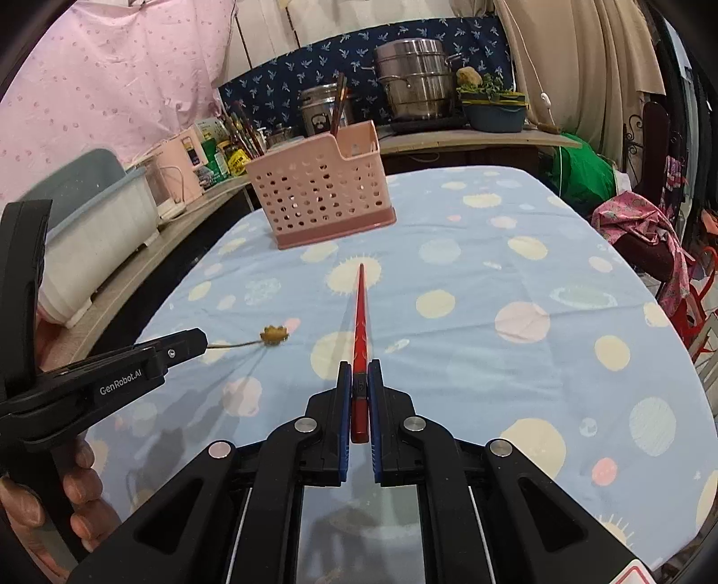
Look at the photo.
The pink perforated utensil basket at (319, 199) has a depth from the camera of 364 mm.
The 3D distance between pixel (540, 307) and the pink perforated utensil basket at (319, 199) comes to 302 mm.
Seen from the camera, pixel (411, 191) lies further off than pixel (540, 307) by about 262 mm.
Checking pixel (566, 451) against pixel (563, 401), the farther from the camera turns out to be pixel (563, 401).
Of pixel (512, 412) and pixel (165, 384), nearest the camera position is pixel (512, 412).
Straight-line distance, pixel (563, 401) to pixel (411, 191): 421 mm.
